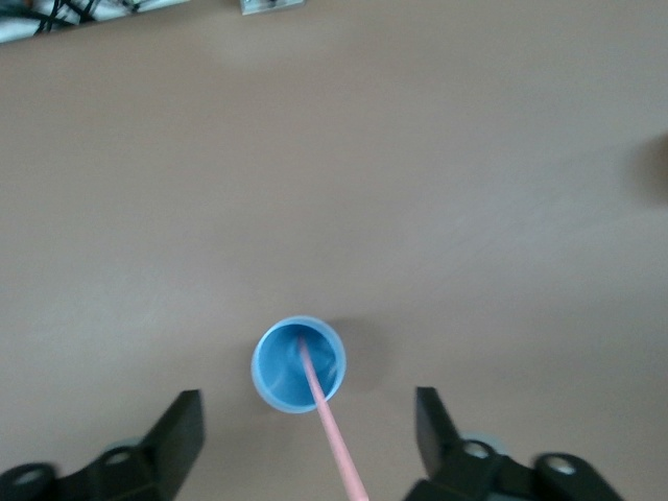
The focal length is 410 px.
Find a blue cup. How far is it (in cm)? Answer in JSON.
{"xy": [277, 367], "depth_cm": 38.8}
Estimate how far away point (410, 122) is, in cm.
47.5
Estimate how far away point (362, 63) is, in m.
0.486
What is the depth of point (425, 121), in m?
0.474
